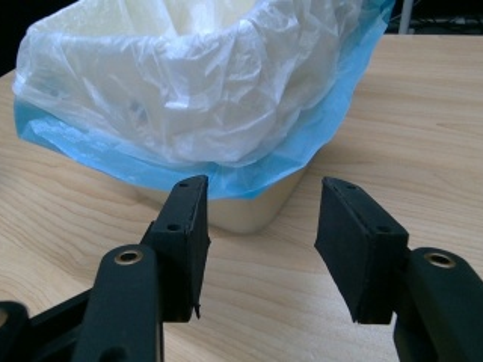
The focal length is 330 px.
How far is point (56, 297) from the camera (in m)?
0.231
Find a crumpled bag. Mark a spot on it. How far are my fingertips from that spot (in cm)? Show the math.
Where the fingertips would meet: at (262, 206), depth: about 11.2 cm
Crumpled bag: at (181, 91), depth: about 13.3 cm
Ahead = object depth - fingertip depth = 13.3 - 11.2 = 2.1 cm
Right of the fingertips: about -3.1 cm
Down from the fingertips: about -4.5 cm
Distance = sqrt(ahead^2 + right^2 + down^2) = sqrt(2.1^2 + (-3.1)^2 + (-4.5)^2) = 5.9 cm
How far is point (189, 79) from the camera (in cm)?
13.0
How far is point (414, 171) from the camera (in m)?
0.248
